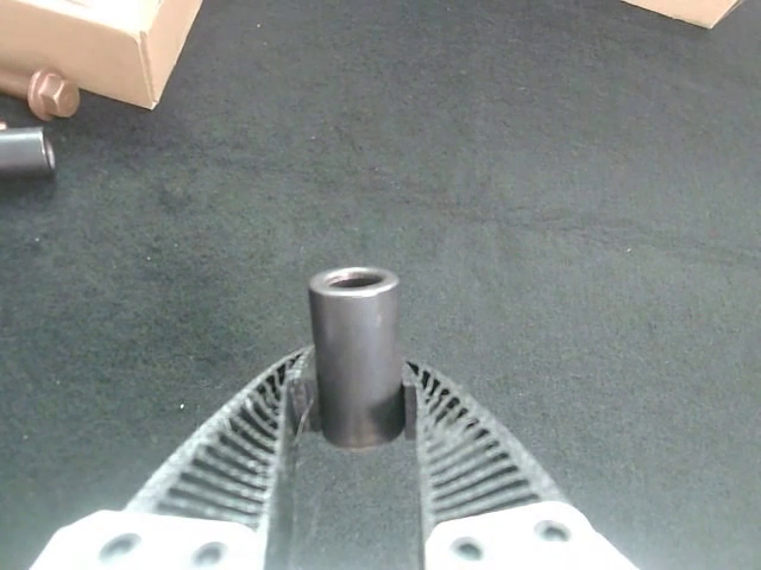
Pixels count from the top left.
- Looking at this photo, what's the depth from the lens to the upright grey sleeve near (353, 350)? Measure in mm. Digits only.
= 110
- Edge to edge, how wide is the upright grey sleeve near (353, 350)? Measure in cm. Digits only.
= 1.8
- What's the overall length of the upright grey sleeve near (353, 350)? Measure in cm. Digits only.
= 3.9
